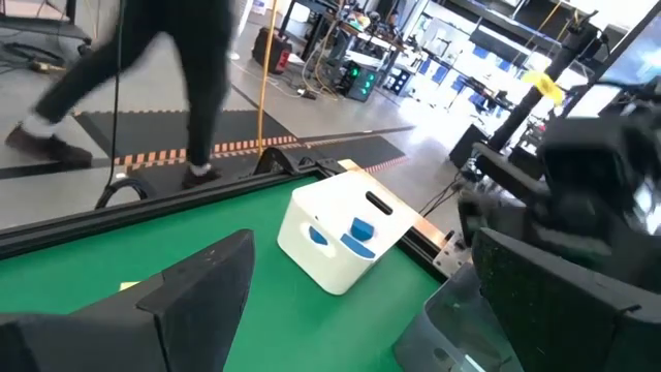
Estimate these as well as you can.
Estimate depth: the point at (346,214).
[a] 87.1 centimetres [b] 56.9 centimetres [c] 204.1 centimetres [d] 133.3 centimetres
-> b
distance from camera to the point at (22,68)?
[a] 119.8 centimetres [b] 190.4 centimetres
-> b
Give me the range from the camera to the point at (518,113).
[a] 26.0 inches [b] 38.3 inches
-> b
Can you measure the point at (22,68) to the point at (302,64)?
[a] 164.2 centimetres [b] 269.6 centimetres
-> b
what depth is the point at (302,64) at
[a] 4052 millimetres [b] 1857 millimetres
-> a
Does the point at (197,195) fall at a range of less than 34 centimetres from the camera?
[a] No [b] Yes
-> a
